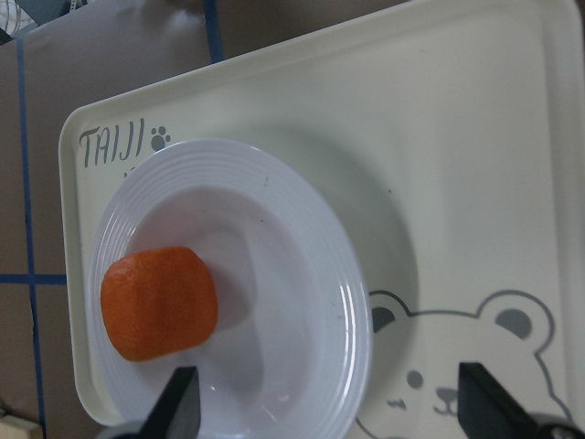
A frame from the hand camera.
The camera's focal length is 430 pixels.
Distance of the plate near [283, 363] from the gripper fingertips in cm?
12.6
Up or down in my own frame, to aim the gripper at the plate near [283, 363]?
down
